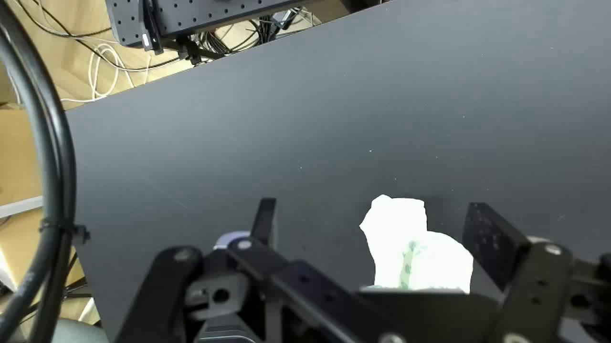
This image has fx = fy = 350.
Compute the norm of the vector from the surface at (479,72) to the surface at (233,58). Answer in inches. 15.1 inches
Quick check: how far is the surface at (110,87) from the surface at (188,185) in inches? 56.2 inches
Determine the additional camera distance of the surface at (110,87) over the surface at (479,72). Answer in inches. 50.3 inches
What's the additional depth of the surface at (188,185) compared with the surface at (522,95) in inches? 6.9 inches
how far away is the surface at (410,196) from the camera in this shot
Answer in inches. 22.1 inches
